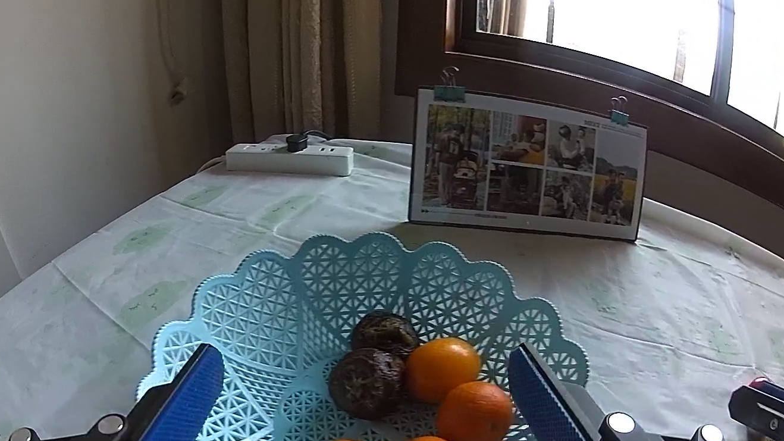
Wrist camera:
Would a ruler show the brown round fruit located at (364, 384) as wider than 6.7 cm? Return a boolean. false
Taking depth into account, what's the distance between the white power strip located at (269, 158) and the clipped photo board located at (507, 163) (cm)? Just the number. 31.9
